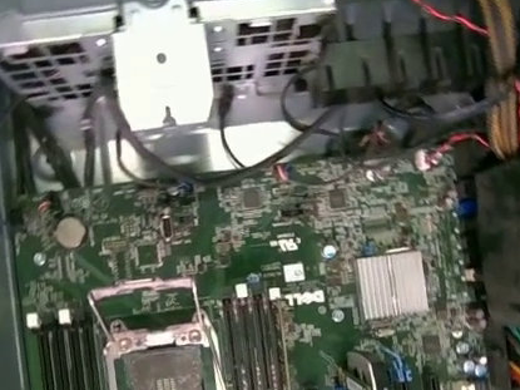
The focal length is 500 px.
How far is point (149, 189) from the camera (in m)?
0.338
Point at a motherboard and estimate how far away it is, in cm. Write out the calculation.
Location: (310, 285)
Opposite edges: (31, 386), (481, 329)
Apparent size = √((481 − 31)² + (386 − 329)²) = 454 px
Real size ≈ 30.7 cm
Depth = focal length × real size / apparent size = 500 × 30.7 / 454 = 33.8 cm
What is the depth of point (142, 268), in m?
0.336
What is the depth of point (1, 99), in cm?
34.1
